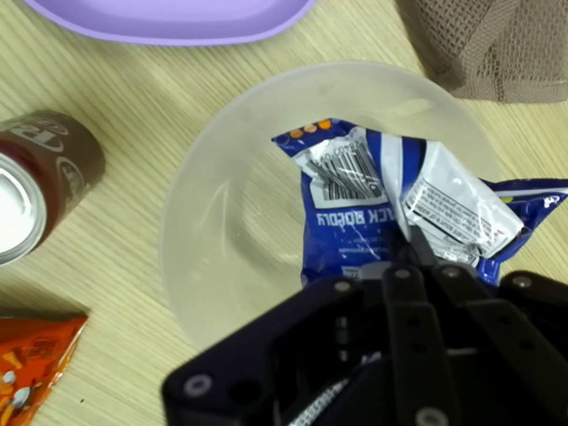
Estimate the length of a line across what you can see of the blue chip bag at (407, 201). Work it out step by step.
Physical size ≈ 10.4 cm
Edge pixels: (303, 201), (561, 201)
Size in pixels = 561 - 303 = 258 px
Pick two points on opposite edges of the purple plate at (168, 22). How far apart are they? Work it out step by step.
Physical size ≈ 12.6 cm
Edge pixels: (55, 22), (294, 22)
Size in pixels = 294 - 55 = 239 px
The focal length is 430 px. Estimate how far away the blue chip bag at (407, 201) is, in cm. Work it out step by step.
Depth = focal length * physical size / size in pixels = 430 * 10.4 / 258 = 17.3 cm
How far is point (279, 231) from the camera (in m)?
0.324
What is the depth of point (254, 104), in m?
0.227
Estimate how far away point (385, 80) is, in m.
0.234
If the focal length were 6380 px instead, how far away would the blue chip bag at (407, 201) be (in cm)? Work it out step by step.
Depth = focal length * physical size / size in pixels = 6380 * 10.4 / 258 = 257.2 cm
